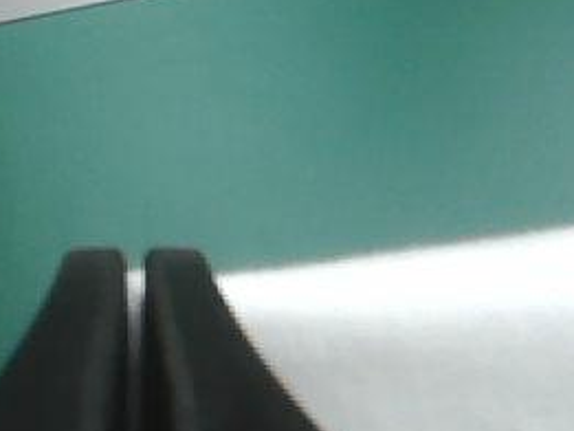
Roughly how much farther back than the point at (188, 377) is the point at (401, 168) in cm? Answer in a sentence.
Compared with the point at (188, 377), the point at (401, 168) is farther from the lens by 48.0 centimeters.
What is the distance between the camera and the point at (478, 183) in cm? Answer in a sentence.
The depth of the point at (478, 183) is 57.0 centimeters.
Compute the depth of the point at (302, 286) in camera coordinates. Use cm. Answer in a sentence.
The distance between the lens and the point at (302, 286) is 53.2 centimeters.
The point at (302, 286) is how far from the point at (478, 183) in cm? Answer in a sentence.
The distance from the point at (478, 183) to the point at (302, 286) is 10.9 centimeters.
